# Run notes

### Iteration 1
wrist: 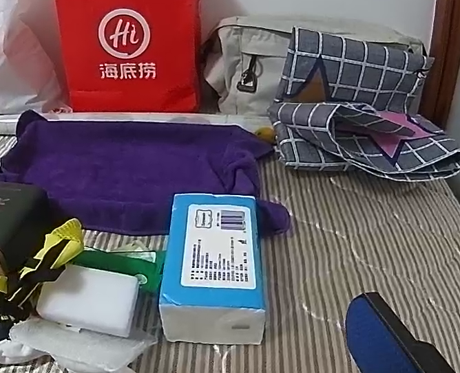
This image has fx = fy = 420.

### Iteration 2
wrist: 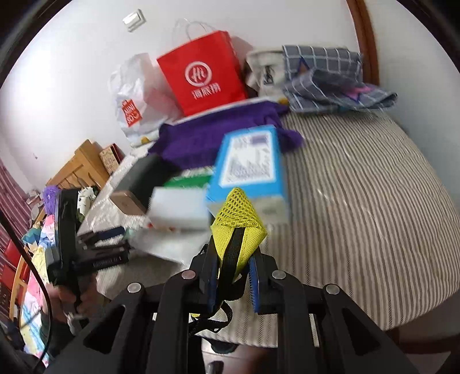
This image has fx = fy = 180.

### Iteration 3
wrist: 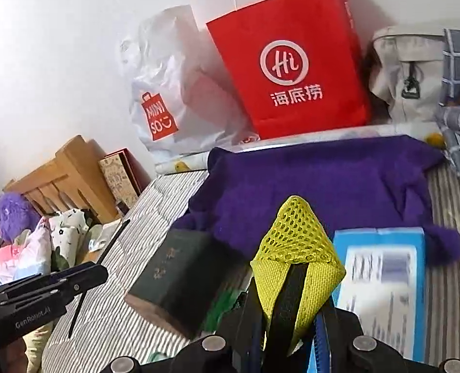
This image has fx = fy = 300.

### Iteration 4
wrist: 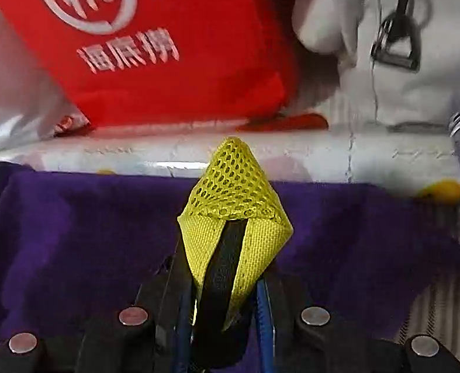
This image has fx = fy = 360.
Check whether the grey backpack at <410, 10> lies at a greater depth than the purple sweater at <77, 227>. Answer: Nope.
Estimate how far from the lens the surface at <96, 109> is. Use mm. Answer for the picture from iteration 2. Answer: About 648 millimetres.
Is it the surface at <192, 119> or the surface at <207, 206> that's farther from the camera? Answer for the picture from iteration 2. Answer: The surface at <192, 119>.
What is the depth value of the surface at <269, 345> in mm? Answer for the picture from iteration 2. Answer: About 125 millimetres.
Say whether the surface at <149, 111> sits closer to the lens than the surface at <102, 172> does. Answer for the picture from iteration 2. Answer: Yep.
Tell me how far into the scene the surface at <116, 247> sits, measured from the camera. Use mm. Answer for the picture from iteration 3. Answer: About 566 millimetres.
